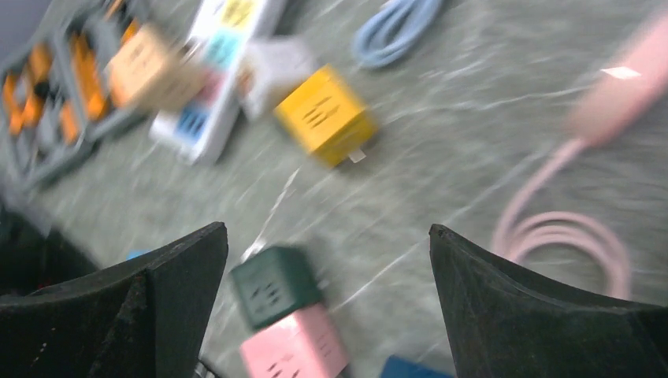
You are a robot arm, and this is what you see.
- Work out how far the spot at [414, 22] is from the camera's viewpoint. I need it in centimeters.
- 32.3 cm
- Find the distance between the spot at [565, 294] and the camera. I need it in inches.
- 2.9 in
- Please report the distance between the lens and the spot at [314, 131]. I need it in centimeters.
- 29.2 cm
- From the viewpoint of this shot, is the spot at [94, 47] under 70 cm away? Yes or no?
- Yes
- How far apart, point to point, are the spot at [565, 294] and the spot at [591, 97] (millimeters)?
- 205 mm
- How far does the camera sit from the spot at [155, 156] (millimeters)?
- 412 mm
